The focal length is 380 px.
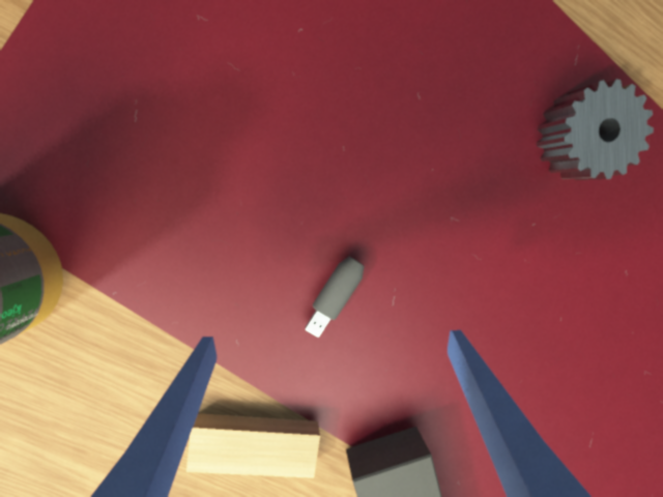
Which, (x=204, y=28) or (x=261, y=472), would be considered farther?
(x=261, y=472)

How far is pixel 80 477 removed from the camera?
0.206m

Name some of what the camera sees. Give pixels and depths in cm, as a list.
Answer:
- gear [581, 139]: 18.6 cm
- block [253, 446]: 20.0 cm
- plug [335, 294]: 19.4 cm

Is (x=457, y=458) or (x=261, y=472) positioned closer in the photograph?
(x=261, y=472)

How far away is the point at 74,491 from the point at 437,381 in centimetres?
20.9

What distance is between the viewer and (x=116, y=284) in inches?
7.60

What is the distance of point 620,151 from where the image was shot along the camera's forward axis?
0.189 meters

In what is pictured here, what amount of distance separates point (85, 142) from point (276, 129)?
0.297ft

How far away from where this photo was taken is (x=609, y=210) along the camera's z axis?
8.51 inches

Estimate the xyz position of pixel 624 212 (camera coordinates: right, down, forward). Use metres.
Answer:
(0.167, -0.020, 0.217)

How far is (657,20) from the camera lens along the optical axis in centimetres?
20.3

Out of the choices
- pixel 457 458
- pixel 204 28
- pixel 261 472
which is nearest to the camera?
pixel 204 28

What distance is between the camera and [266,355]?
20.7 cm

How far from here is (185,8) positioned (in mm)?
178

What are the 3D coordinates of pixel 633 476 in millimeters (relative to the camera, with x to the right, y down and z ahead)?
(194, 147, 245)

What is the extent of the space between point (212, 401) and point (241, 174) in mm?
123

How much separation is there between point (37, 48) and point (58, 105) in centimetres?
2.6

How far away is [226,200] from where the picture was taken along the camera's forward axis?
0.193 meters
